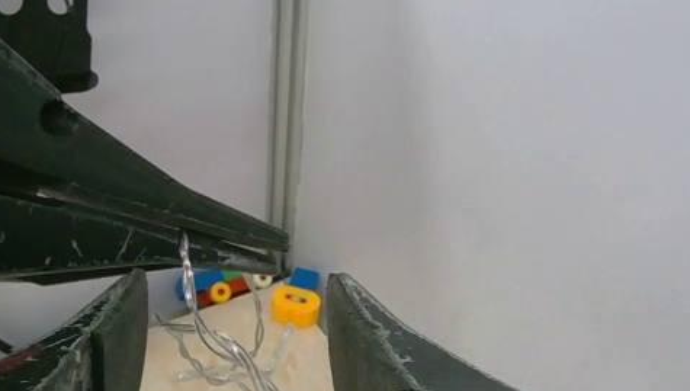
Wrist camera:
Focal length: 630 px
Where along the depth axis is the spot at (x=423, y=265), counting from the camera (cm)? Depth: 67 cm.
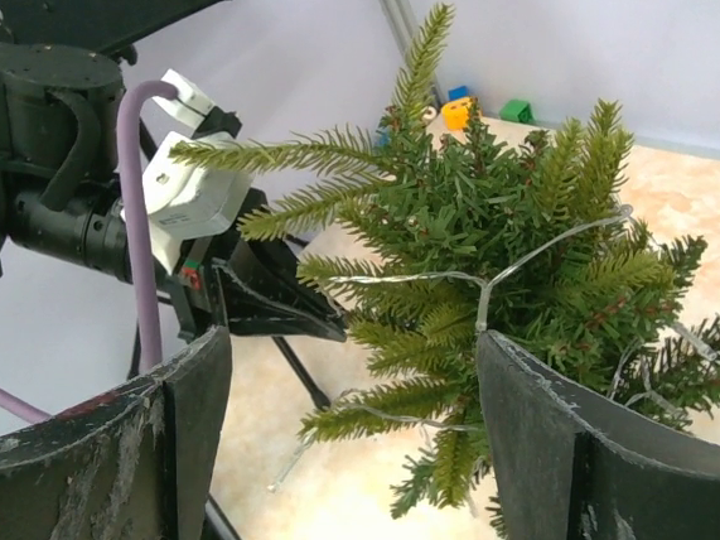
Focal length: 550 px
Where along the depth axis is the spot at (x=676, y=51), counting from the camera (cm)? Depth: 64 cm.
